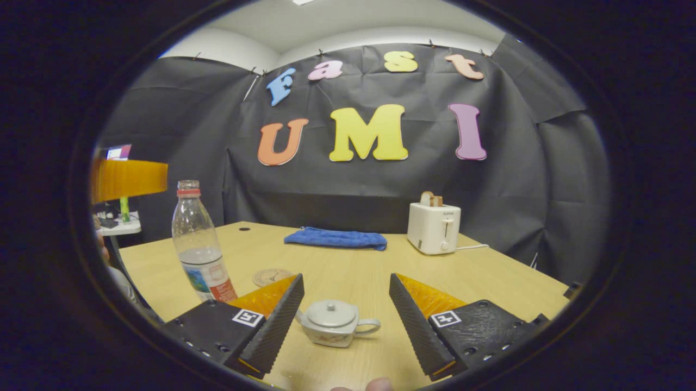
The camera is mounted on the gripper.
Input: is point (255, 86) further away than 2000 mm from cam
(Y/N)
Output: N
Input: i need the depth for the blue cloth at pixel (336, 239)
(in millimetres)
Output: 574
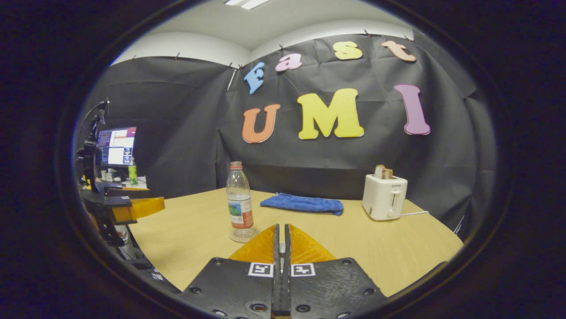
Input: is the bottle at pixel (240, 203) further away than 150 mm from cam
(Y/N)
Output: Y
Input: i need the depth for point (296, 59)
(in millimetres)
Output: 837
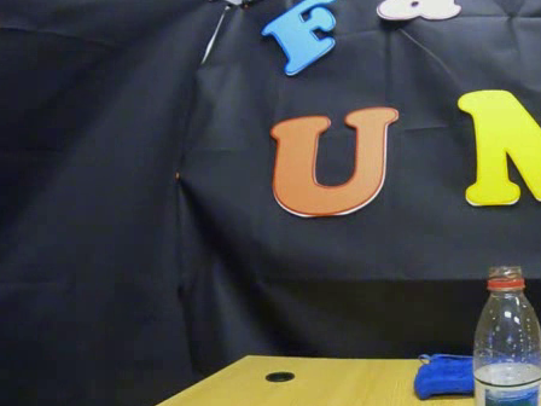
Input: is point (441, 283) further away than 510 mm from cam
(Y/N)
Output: Y
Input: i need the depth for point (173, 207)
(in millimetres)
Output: 941
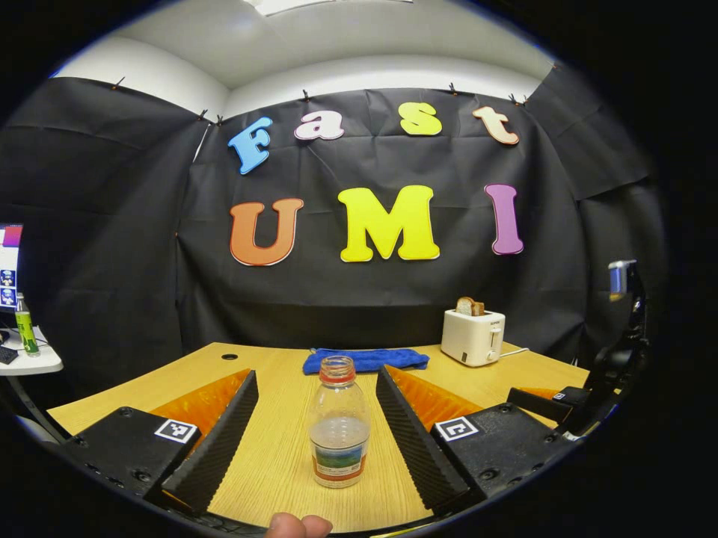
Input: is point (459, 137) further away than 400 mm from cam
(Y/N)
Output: Y
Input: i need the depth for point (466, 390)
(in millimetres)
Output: 431
